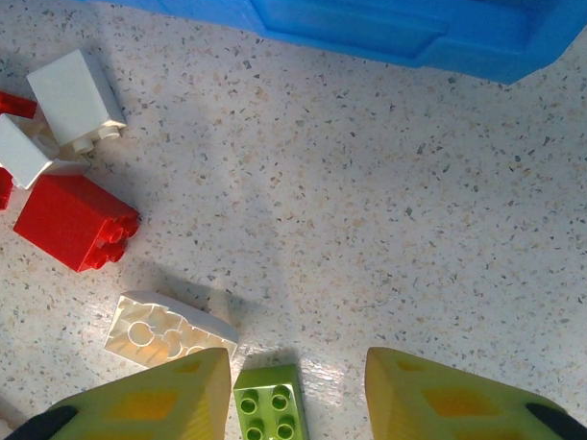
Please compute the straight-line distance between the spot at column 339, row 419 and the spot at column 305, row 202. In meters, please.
0.122 meters
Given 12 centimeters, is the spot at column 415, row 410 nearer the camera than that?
Yep
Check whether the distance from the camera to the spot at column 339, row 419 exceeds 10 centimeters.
Yep
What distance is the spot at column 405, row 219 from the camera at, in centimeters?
19.4 centimeters
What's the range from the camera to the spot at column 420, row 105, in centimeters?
18.8 centimeters
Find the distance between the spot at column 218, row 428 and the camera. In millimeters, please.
80 millimeters
